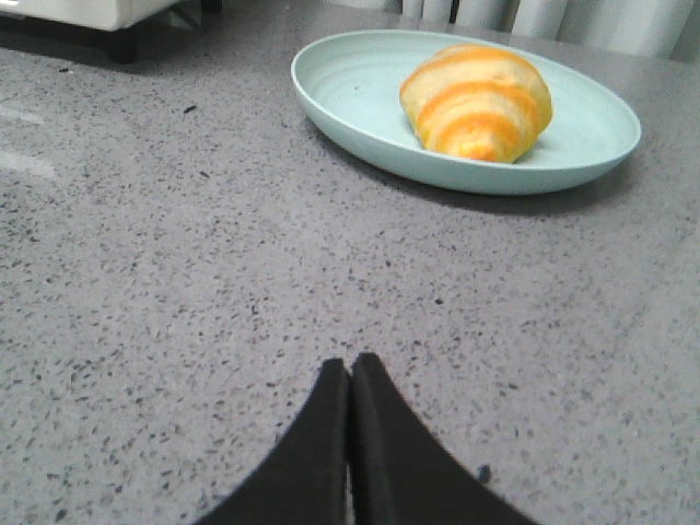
(1) Nearest to the fingers out of the golden-orange striped bread and the pale green plate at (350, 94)?
Solution: golden-orange striped bread
